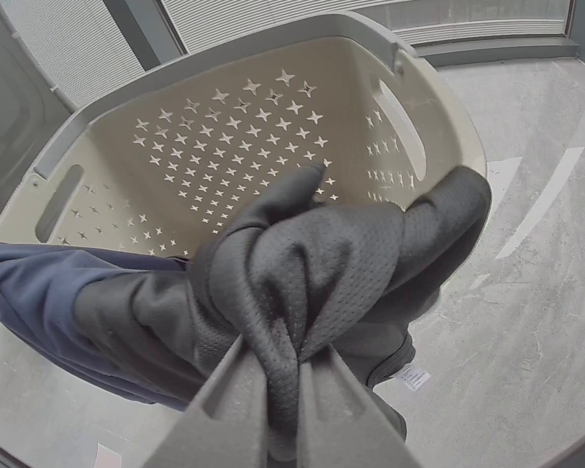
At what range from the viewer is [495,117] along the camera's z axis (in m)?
0.520

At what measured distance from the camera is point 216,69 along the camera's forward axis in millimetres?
244

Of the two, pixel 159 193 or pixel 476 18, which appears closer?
pixel 159 193

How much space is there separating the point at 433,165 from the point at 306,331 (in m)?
0.103

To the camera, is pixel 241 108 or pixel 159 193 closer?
pixel 241 108

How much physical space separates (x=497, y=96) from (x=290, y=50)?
68.3 centimetres

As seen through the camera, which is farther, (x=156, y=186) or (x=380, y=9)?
(x=380, y=9)

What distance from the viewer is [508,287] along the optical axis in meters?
0.354

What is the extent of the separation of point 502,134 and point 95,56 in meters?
1.310

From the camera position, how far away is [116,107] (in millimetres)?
268

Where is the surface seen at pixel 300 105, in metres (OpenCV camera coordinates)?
(0.011, -0.151, 0.285)

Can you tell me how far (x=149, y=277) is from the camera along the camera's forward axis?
0.134 metres

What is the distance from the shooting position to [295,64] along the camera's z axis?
0.792 feet

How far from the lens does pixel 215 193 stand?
419 millimetres

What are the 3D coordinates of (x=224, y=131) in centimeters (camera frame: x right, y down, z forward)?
(-8.9, -13.3, 31.5)

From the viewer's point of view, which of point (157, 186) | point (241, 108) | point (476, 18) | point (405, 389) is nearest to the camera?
point (241, 108)

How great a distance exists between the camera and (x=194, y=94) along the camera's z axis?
0.267m

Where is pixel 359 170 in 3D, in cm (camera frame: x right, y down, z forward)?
(8.8, -8.1, 33.2)

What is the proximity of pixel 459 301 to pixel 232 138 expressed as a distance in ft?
1.356

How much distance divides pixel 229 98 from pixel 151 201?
8.78 inches

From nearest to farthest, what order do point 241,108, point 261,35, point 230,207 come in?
1. point 261,35
2. point 241,108
3. point 230,207

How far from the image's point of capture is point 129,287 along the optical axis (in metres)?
0.129

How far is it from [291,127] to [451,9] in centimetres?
79.4
